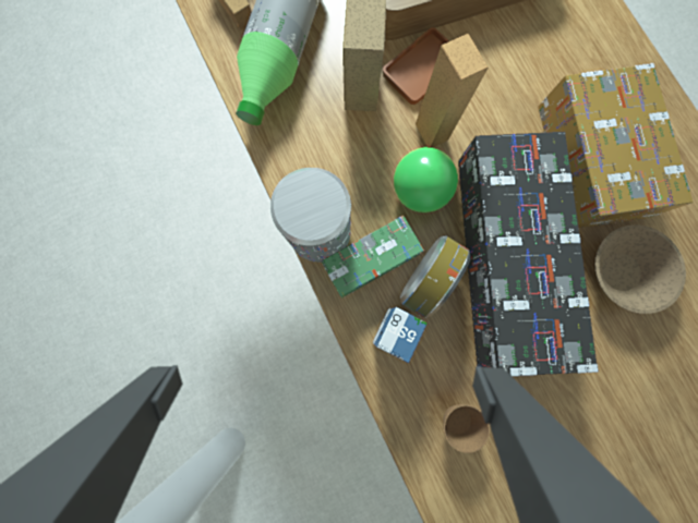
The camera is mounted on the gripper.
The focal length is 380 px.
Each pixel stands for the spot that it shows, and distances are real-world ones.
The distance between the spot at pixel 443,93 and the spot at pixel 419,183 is 8.9cm.
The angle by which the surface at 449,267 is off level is 10 degrees.
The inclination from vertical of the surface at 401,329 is 90 degrees.
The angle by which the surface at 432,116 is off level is 90 degrees.
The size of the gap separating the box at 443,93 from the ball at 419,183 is 2.0cm.
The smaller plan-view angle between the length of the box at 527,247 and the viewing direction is 1 degree.
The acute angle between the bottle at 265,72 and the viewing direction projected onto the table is 17 degrees.
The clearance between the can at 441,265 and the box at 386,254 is 0.6cm.
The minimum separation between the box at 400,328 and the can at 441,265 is 0.6cm.
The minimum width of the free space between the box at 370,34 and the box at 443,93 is 5.1cm.
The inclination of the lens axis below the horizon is 82 degrees.
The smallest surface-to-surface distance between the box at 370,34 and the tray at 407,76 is 0.6cm.
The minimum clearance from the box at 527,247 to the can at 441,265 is 1.3cm.
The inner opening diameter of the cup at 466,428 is 4.4cm.
